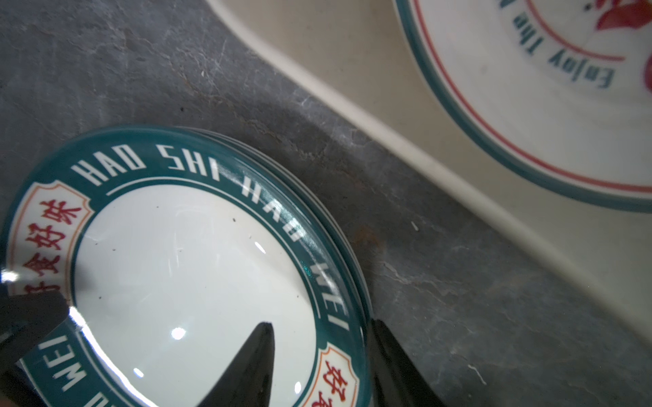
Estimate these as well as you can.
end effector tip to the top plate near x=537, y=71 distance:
5.3in.
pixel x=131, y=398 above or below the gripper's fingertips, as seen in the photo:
Below.
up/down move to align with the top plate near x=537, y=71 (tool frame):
3.6in up.
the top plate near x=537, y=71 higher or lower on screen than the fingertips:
Higher.
